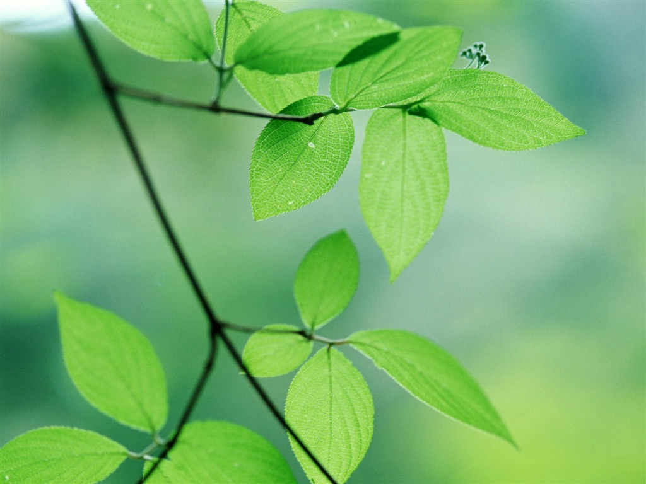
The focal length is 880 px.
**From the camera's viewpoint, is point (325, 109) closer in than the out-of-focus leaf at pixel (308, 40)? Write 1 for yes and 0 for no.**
0

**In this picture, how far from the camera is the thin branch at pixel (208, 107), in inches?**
13.1 in

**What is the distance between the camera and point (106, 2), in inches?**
14.0 in

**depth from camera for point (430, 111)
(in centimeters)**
38.1 cm

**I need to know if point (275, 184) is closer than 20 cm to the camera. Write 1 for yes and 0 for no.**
0

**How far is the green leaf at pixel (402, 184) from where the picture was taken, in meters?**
0.368 m

